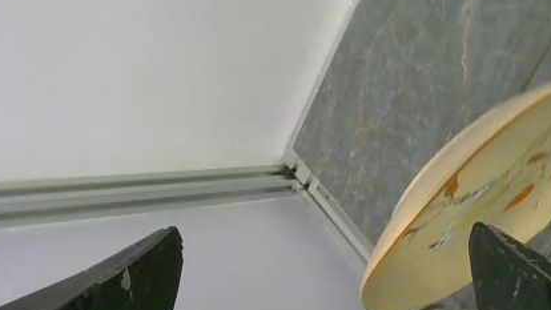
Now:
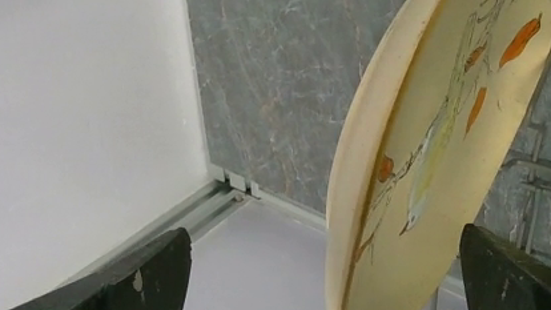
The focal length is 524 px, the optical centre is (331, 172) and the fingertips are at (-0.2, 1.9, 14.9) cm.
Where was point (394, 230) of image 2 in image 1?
[429, 239]
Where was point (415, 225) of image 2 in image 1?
[441, 249]
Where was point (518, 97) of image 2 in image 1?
out of view
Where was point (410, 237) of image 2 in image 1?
[434, 253]
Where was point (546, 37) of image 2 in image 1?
out of view
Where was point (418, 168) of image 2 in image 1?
[465, 207]
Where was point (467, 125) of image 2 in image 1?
[508, 205]
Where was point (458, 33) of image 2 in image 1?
[536, 133]
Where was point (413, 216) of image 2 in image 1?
[443, 240]
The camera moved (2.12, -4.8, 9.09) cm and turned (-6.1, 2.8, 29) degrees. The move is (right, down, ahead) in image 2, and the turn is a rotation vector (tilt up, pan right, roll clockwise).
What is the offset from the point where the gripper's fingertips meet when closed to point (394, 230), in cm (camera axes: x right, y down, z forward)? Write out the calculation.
In image 1: (429, 239)
Lens distortion: small
Corrected for the turn = (429, 239) rotated by (6.1, -2.8, -29) degrees = (410, 136)
Shift in y = 136 - 230 = -94 px
Pixels from centre = 136 - 172 = -36 px
Depth = (focal length × move down - pixels from centre × move ahead) / shift = (524 × (-4.8) - (-36) × 9.09) / (-94) = (-2515.2 - (-327.24)) / (-94) = -2187.96 / (-94) = 23.3 cm
Right of the camera = (x - centre x) × depth / focal length = (394 - 331) × 23.3 / 524 = 2.8 cm
Down from the camera = (y - centre y) × depth / focal length = (230 - 172) × 23.3 / 524 = 2.6 cm
From the fingertips = (right, down, depth) - fingertips = (2.8, 2.6, 23.3) - (-0.2, 1.9, 14.9) = (3.0, 0.7, 8.4) cm
Is that point where the fingertips would close? no
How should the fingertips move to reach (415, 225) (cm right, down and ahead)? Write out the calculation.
In image 1: (441, 249)
Lens distortion: small
Corrected for the turn = (441, 249) rotated by (6.1, -2.8, -29) degrees = (425, 139)
Shift in y = 139 - 225 = -86 px
Pixels from centre = 139 - 172 = -33 px
Depth = (focal length × move down - pixels from centre × move ahead) / shift = (524 × (-4.8) - (-33) × 9.09) / (-86) = (-2515.2 - (-299.97)) / (-86) = -2215.23 / (-86) = 25.8 cm
Right of the camera = (x - centre x) × depth / focal length = (415 - 331) × 25.8 / 524 = 4.1 cm
Down from the camera = (y - centre y) × depth / focal length = (225 - 172) × 25.8 / 524 = 2.6 cm
From the fingertips = (right, down, depth) - fingertips = (4.1, 2.6, 25.8) - (-0.2, 1.9, 14.9) = (4.3, 0.7, 10.9) cm
Is that point where the fingertips would close? no
